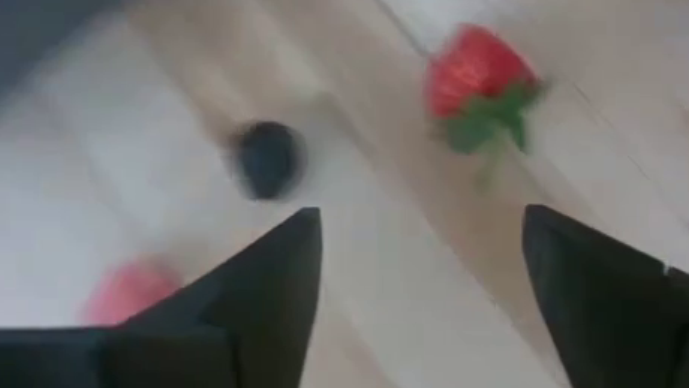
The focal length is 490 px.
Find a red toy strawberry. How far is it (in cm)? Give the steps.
Position in the image: (484, 86)
Endpoints: (436, 57), (526, 138)
Size in the image = sqrt((526 - 436)^2 + (138 - 57)^2) = 121 px
True size ≈ 4.0 cm
Distance from the camera = focal length * true size / size in the image = 490 * 4.0 / 121 = 16.2 cm
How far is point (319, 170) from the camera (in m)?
0.170
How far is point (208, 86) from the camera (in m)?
0.177
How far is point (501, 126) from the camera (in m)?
0.161
